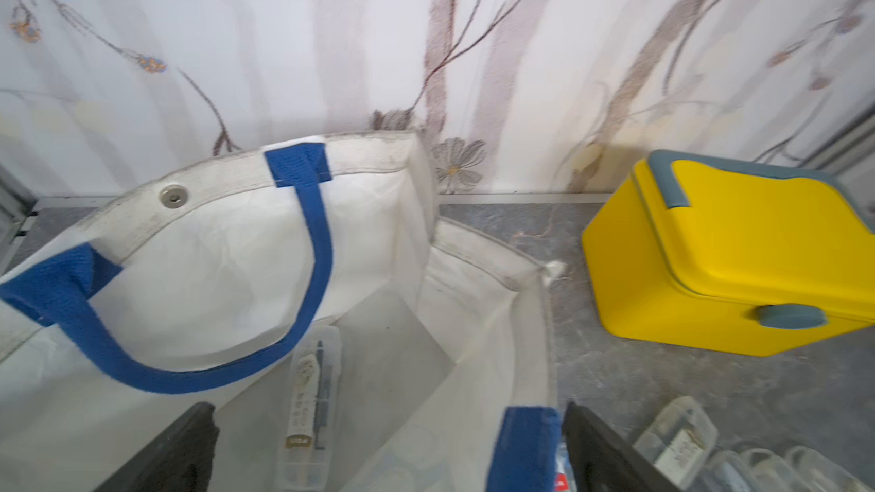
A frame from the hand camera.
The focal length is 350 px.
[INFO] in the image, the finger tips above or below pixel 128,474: above
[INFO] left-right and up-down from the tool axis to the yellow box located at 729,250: right: 29.3 centimeters, down: 6.5 centimeters
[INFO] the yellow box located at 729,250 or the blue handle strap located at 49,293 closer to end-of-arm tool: the blue handle strap
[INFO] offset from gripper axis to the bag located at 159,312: left: 14.7 centimeters, down: 5.9 centimeters
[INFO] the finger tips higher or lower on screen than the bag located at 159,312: lower
